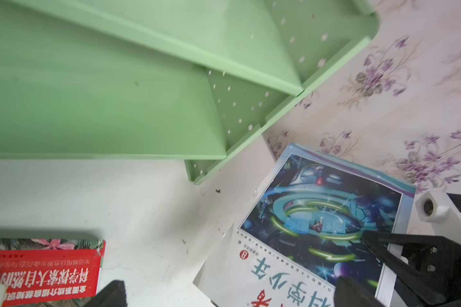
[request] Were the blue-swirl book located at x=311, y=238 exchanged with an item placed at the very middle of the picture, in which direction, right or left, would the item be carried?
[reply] Right
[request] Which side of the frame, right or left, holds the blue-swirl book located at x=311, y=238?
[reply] Right
